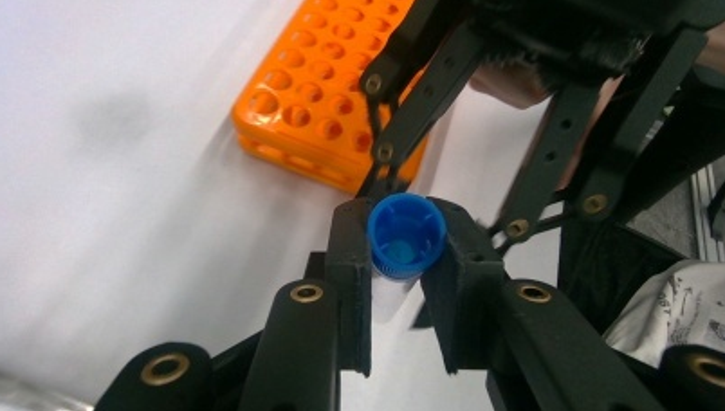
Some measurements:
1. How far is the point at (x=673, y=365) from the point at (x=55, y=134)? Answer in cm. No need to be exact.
It's about 34 cm.
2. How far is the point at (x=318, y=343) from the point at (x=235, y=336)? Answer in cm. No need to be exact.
It's about 20 cm.
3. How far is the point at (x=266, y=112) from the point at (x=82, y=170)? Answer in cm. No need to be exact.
It's about 13 cm.
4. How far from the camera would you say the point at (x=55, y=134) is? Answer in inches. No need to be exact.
It's about 11 in away.
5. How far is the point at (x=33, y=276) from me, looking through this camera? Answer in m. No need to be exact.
About 0.23 m.
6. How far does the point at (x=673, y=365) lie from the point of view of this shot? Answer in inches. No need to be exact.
It's roughly 2 in from the lens.
